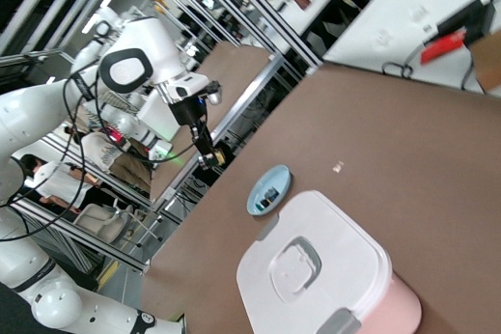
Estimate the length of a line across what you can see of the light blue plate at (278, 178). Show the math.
True size ≈ 18.4 cm
Opposite edges: (251, 214), (287, 168)
Size in the image = √((287 - 251)² + (214 - 168)²) = 58 px
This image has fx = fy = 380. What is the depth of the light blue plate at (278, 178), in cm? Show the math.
Distance = focal length × true size / size in the image = 380 × 18.4 / 58 = 120.6 cm
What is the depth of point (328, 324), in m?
0.48
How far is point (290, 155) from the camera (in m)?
1.22
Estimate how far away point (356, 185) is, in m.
0.88
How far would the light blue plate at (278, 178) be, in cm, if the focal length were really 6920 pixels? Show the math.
Distance = focal length × true size / size in the image = 6920 × 18.4 / 58 = 2195.3 cm
